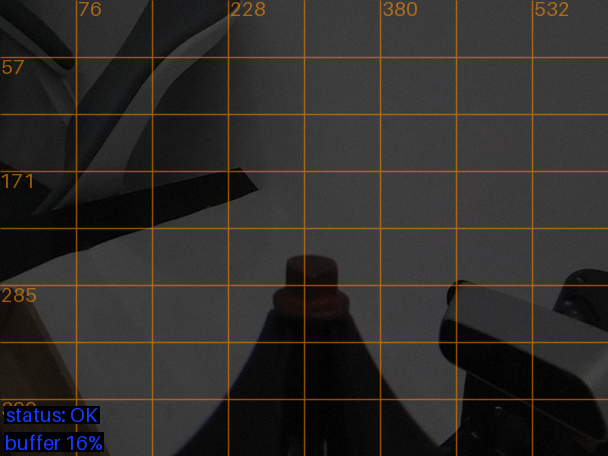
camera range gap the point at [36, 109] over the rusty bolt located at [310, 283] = 30.3 inches
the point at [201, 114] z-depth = 27.7 inches
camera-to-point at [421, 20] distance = 19.6 inches
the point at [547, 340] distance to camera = 6.3 inches
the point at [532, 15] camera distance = 17.3 inches
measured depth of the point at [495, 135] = 19.1 inches
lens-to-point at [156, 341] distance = 16.9 inches
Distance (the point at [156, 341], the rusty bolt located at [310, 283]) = 14.5 inches
